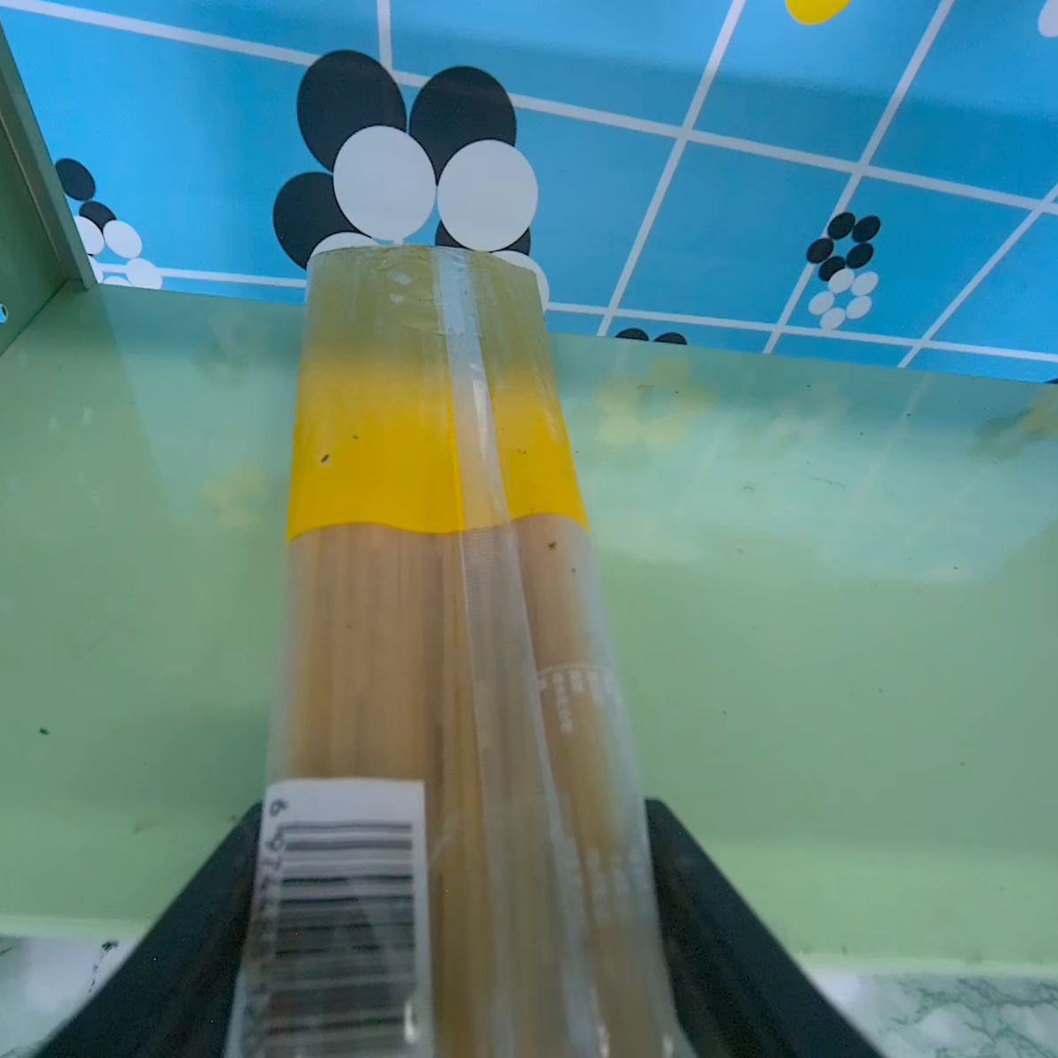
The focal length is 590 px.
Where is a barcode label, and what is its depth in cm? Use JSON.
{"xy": [331, 989], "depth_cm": 7.3}
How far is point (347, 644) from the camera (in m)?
0.104
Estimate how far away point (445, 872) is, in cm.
8.2
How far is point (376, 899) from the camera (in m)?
0.080
